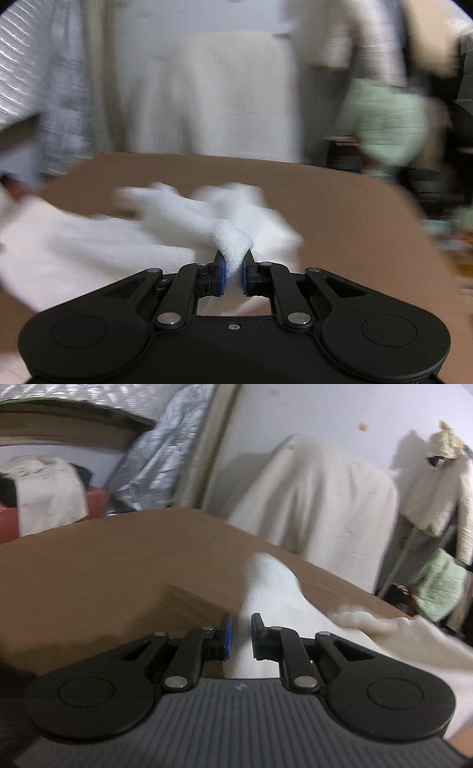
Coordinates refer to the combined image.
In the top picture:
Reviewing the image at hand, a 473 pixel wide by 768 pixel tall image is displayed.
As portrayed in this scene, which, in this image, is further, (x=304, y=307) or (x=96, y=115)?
(x=96, y=115)

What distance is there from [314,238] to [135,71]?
156.4 cm

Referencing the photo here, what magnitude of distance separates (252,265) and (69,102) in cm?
146.5

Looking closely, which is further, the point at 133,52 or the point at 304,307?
the point at 133,52

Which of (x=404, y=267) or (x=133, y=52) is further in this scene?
(x=133, y=52)

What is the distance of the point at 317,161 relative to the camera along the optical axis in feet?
3.859

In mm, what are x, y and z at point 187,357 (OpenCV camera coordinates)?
(-11, 36, 43)

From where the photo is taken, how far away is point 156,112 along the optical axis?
1.073m

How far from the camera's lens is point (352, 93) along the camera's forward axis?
895mm

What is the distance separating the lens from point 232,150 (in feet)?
3.390

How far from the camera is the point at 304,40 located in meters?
0.973

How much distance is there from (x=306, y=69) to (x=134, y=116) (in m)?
0.991

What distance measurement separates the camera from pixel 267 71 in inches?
36.02

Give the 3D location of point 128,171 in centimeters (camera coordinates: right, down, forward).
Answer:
(-37.5, -11.3, 73.2)

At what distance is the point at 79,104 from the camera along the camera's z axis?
1026mm

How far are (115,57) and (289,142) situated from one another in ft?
4.425

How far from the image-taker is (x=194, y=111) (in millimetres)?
967
